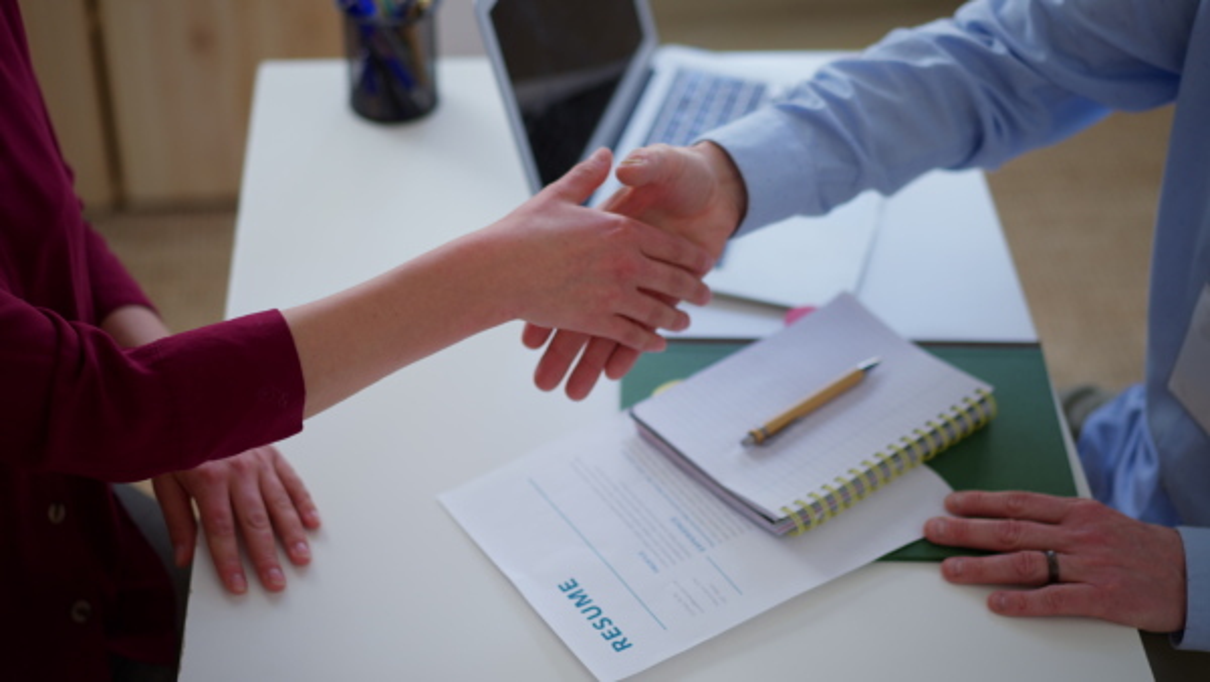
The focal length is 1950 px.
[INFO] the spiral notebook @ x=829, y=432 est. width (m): 0.12
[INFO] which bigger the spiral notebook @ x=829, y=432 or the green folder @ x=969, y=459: green folder
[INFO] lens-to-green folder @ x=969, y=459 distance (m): 1.23
